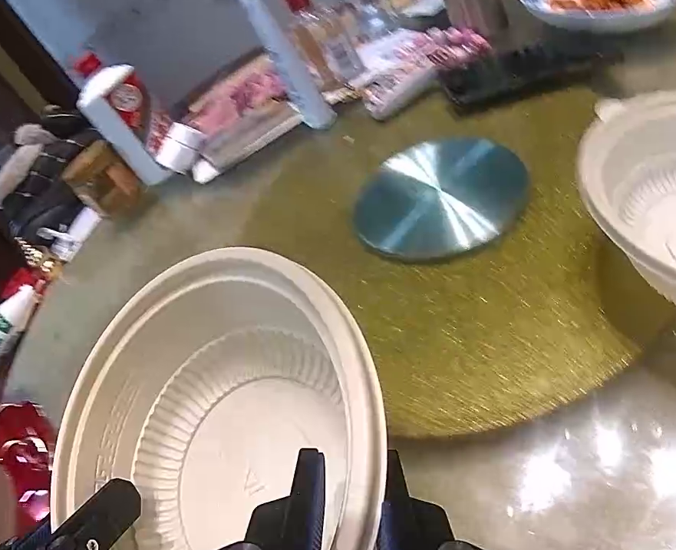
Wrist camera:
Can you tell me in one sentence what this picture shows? A gripper is at a cream plastic bowl on a cluttered table, with a shiny metal disc on a gold-colored round surface nearby.
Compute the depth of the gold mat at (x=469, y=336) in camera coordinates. 0.233 meters
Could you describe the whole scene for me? Dark gripper fingers reach the edge of a cream bowl with a ribbed inside, and a similar bowl sits at the right. Between them is a round gold-colored surface with a shiny metal disc on it. Bottles, pink-patterned items and other clutter line the far side of the table, and a dish of orange-red food is partly visible at the top.
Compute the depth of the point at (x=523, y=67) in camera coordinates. 0.362 meters
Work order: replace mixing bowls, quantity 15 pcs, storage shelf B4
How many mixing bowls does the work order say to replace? 15 pcs
